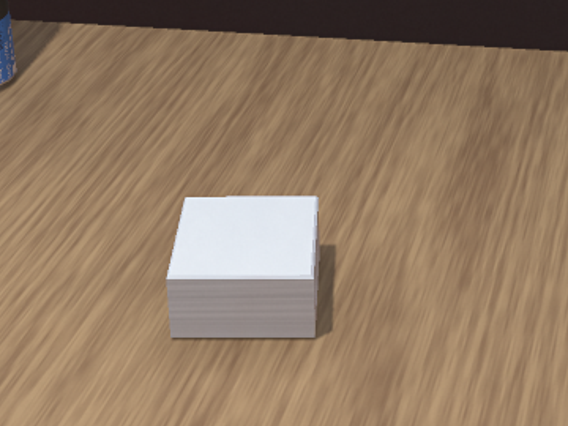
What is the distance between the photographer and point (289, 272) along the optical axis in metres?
0.56

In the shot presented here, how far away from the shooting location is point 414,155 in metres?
0.71

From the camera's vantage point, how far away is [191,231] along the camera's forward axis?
59.0cm

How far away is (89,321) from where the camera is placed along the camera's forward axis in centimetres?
58.5

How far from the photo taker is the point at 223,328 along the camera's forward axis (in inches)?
22.36

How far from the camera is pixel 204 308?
564mm

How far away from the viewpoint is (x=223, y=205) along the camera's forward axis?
0.61 meters

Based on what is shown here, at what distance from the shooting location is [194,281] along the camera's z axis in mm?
559
